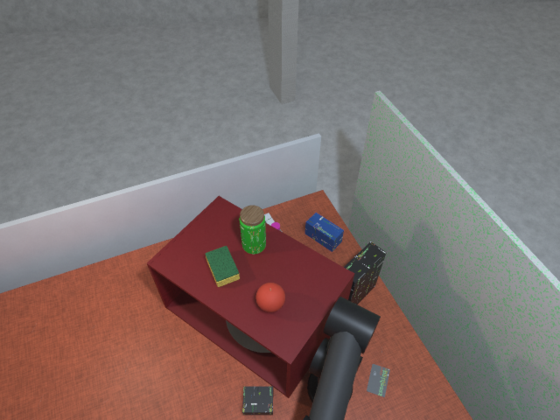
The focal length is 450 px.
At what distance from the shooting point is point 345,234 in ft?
5.46

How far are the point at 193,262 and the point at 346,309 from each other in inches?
18.08

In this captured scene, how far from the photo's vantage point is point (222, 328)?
4.638 feet

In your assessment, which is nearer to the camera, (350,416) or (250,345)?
(350,416)

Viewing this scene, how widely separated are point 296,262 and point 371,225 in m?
0.70

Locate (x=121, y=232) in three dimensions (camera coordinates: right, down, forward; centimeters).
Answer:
(-58.1, 8.2, 162.8)

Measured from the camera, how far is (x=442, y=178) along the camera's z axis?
132.8 centimetres

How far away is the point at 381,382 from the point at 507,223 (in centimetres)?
164.6

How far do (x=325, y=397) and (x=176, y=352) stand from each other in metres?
0.57

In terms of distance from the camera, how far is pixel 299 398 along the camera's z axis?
1.29 metres

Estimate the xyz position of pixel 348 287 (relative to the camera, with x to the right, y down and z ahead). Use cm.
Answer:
(19.5, 22.0, 126.6)

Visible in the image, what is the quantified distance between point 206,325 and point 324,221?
54.7 centimetres

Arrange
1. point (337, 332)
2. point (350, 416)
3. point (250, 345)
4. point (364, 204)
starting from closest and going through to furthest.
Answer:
point (337, 332) → point (350, 416) → point (250, 345) → point (364, 204)

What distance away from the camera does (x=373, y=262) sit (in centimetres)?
133.8

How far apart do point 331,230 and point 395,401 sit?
0.58 m

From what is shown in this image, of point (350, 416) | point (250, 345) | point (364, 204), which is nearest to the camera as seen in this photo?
point (350, 416)

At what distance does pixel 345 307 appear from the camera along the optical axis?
1.07 meters

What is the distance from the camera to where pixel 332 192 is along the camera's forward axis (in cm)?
270.1

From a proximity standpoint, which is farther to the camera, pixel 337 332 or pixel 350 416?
pixel 350 416

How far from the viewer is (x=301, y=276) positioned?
1239mm

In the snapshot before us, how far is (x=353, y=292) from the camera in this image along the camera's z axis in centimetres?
134.3

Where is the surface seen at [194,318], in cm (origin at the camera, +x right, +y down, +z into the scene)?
(-27.5, 34.9, 143.6)
